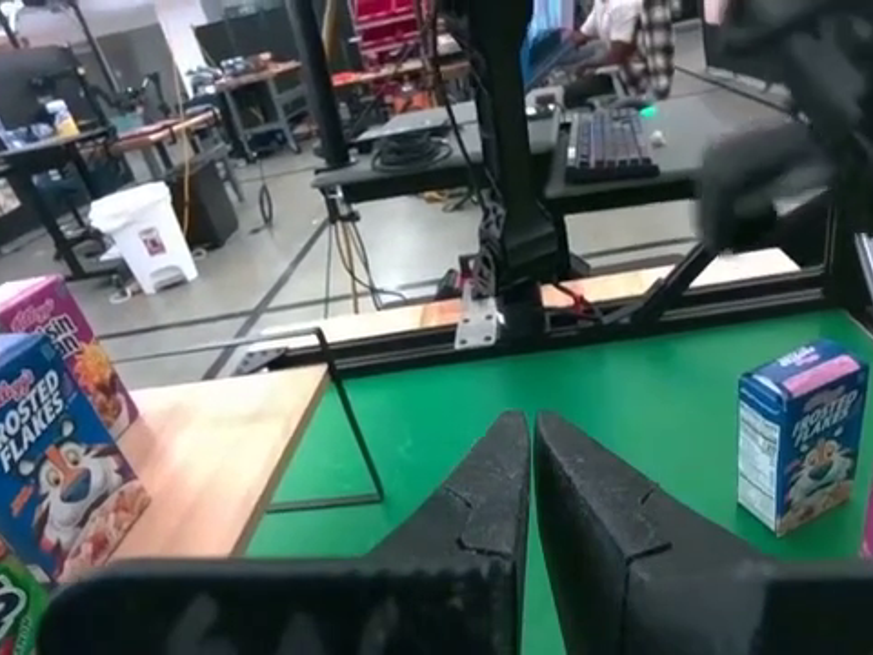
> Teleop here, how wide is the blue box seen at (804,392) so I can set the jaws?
That'd be about 0.082 meters.
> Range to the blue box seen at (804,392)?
About 0.370 meters from the camera.
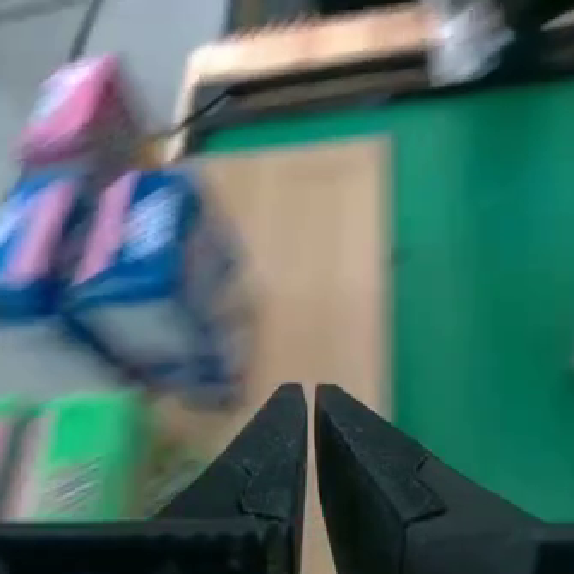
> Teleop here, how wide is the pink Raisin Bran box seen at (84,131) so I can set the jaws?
That'd be about 0.064 meters.
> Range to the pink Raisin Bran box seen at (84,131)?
About 0.291 meters from the camera.
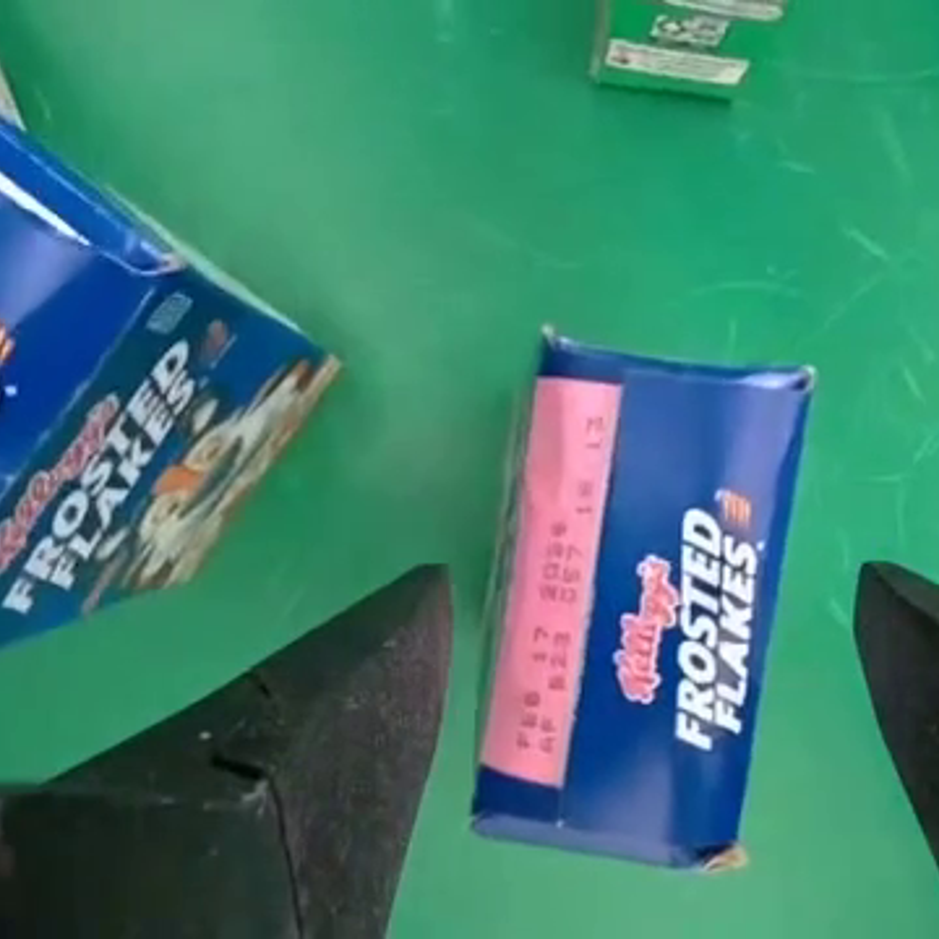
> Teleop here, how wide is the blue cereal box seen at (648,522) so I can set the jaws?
That'd be about 0.038 meters.
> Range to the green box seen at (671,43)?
About 0.213 meters from the camera.
